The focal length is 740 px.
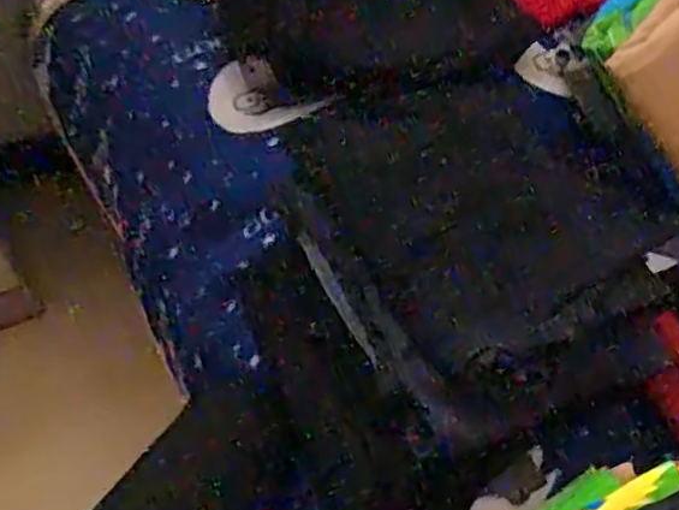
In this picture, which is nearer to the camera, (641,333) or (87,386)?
(87,386)

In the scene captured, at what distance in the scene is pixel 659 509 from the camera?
571mm

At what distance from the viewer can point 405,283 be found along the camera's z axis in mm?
753

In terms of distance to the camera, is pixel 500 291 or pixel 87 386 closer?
pixel 87 386

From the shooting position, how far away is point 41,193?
22.33 inches

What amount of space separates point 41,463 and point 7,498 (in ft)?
0.113

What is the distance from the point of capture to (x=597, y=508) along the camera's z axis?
58.6 cm

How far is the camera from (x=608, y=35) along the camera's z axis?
79.5 cm

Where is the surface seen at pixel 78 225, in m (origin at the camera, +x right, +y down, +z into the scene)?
(-0.199, -0.022, 0.616)

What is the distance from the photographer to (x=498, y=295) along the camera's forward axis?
77.3 centimetres

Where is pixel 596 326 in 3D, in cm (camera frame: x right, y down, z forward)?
(28.0, 7.8, 77.8)

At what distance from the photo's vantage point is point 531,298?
2.581 ft

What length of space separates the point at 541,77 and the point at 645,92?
0.405 feet

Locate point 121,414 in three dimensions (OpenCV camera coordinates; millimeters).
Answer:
(-181, 136, 664)

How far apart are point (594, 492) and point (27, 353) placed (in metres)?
0.477

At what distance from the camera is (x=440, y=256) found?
0.778 metres

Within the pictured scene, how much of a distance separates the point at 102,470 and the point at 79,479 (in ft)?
0.060

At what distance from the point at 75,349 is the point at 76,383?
2.9 cm

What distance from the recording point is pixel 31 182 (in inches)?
22.12

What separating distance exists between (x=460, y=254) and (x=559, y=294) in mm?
121

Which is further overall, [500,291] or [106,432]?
[500,291]
